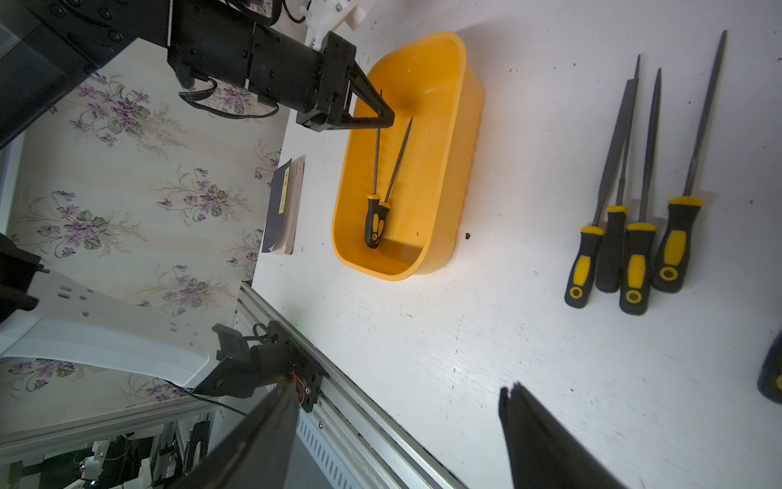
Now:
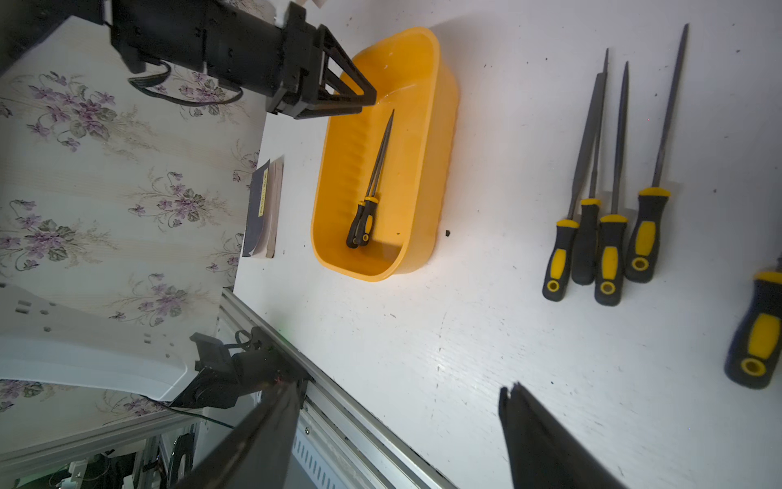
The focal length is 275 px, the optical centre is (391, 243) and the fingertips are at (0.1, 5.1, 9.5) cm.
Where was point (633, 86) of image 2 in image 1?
[665, 93]
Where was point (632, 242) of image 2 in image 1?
[661, 251]
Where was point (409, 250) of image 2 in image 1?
[430, 251]
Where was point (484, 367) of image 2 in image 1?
[501, 371]
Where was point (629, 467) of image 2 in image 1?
[651, 480]
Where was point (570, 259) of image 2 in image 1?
[594, 266]
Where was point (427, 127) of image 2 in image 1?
[452, 132]
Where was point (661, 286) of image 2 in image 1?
[690, 297]
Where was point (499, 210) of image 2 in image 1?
[520, 215]
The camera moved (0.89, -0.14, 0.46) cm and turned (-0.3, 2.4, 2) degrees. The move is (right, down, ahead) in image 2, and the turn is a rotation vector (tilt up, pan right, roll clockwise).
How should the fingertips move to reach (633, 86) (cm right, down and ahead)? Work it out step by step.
In image 1: (665, 93)
Lens distortion: small
With the camera's turn undone = (665, 93) rotated by (0.3, -2.4, -2) degrees = (639, 88)
Parallax in x = 639 - 633 = 6 px, too small to triangulate
Depth by eye: about 20.7 cm
Right of the camera: about 18.3 cm
Down from the camera: about -11.0 cm
From the fingertips = (right, down, depth) - fingertips = (18.3, -11.0, 20.7) - (0.1, 5.1, 9.5) = (18.2, -16.1, 11.2) cm
Would the fingertips close on that exact spot? no
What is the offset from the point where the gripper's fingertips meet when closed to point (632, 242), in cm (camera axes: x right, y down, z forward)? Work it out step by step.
In image 1: (661, 251)
Lens distortion: small
With the camera's turn undone = (661, 251) rotated by (0.3, -2.4, -2) degrees = (639, 240)
Parallax in x = 639 - 632 = 7 px, too small to triangulate
Depth by eye: about 19.0 cm
Right of the camera = (x - centre x) * depth / focal length = (632 - 391) * 19.0 / 275 = 16.7 cm
Down from the camera = (y - centre y) * depth / focal length = (242 - 243) * 19.0 / 275 = -0.1 cm
From the fingertips = (right, down, depth) - fingertips = (16.7, -0.1, 19.0) - (0.1, 5.1, 9.5) = (16.6, -5.2, 9.5) cm
Would the fingertips close on that exact spot? no
